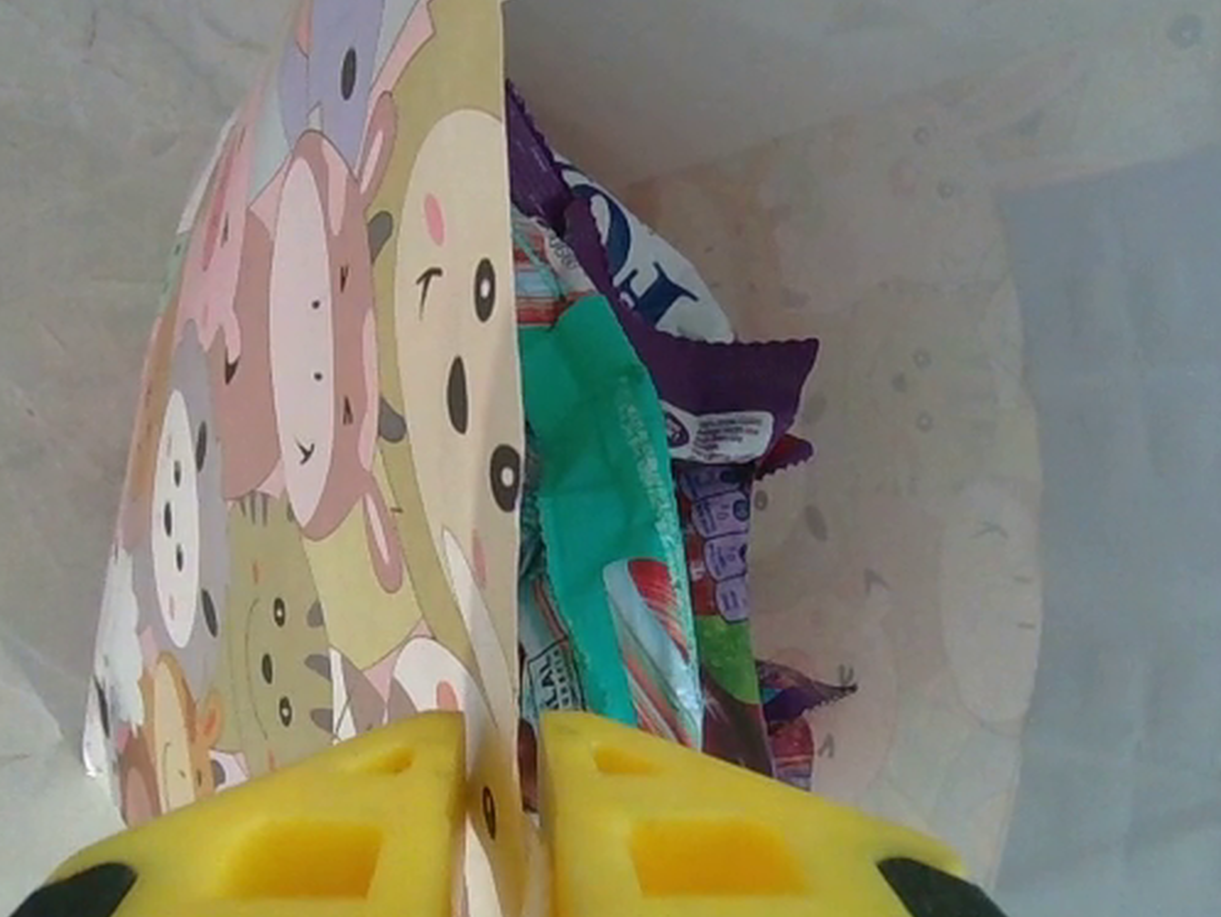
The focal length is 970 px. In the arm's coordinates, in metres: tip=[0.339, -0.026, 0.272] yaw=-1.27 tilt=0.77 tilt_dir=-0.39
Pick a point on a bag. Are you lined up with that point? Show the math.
Bag: at (932, 89)
Going straight down, the gripper lands at: (314, 681)
Gap right in the picture: about 0.128 m
Gap up in the picture: about 0.110 m
Picture right, in the arm's axes = (cos(yaw), sin(yaw)) = (cos(-1.27), sin(-1.27)) = (0.296, -0.955)
Picture up, in the arm's axes = (-sin(yaw), cos(yaw)) = (0.955, 0.296)
Move = gap right * picture right + gap up * picture up = 0.128 * (0.296, -0.955) + 0.110 * (0.955, 0.296) = (0.143, -0.090) m
New position = tip + move = (0.339, -0.026) + (0.143, -0.090) = (0.482, -0.116) m
Length of the move = sqrt(0.143^2 + (-0.090)^2) = 0.169 m
Lined up (within 0.02 m)? 0.169 >= 0.02, so no
